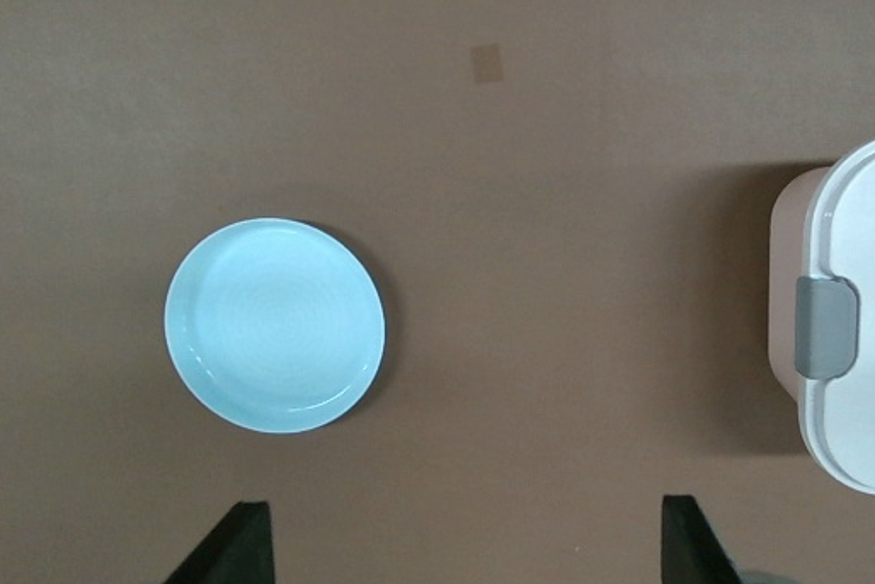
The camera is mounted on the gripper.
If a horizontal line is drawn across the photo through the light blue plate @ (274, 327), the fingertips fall below it.
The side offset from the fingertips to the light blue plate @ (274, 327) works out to 19.5 cm to the left.
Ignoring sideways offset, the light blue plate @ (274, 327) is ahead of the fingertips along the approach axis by 40.2 cm.
